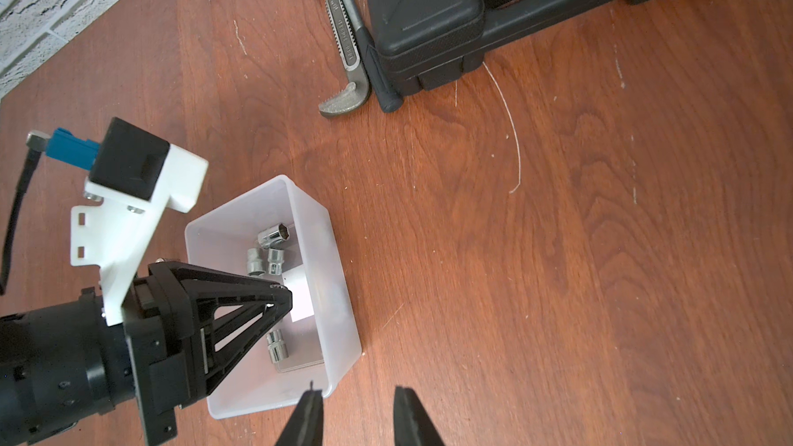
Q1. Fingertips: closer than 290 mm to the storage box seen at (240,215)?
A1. yes

